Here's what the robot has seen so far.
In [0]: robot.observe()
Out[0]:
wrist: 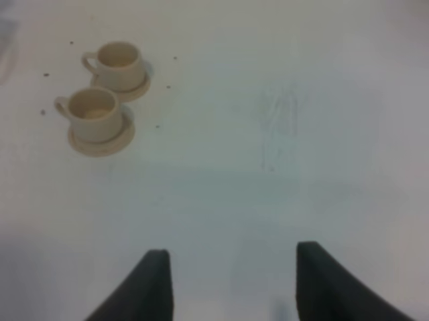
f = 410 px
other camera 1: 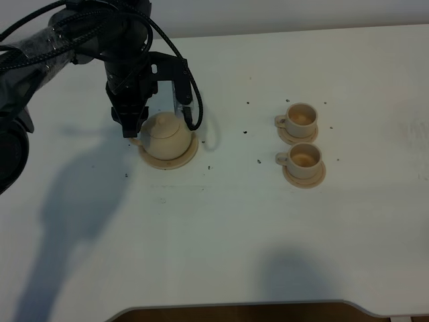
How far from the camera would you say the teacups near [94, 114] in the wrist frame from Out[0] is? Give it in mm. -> 468 millimeters
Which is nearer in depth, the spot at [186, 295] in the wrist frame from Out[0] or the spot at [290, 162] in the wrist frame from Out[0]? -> the spot at [186, 295] in the wrist frame from Out[0]
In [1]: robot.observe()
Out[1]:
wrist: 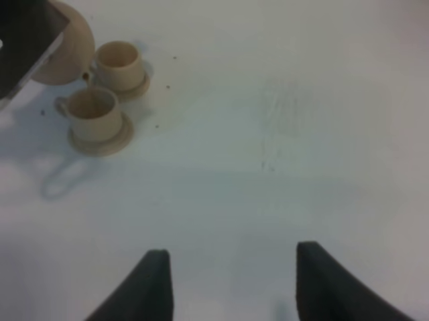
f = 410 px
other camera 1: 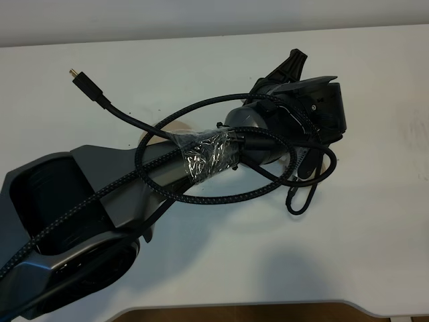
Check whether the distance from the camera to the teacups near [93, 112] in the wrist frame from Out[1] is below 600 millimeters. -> yes
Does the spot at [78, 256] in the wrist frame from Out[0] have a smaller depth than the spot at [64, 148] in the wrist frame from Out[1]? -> yes
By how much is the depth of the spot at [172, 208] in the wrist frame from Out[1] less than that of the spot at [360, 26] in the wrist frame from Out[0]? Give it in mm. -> 214 millimeters
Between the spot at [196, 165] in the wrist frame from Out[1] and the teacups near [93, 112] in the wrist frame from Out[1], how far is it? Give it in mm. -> 132 millimeters
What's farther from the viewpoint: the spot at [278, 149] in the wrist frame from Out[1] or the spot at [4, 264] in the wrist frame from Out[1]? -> the spot at [278, 149] in the wrist frame from Out[1]
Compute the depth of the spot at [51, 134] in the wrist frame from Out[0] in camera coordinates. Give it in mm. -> 479 millimeters
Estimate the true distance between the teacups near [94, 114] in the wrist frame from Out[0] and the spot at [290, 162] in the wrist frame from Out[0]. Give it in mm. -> 231 millimeters
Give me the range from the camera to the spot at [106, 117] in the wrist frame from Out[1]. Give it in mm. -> 431 millimeters
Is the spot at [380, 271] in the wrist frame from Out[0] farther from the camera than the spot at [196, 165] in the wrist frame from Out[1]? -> no
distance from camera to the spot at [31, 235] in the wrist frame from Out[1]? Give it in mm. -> 400 millimeters
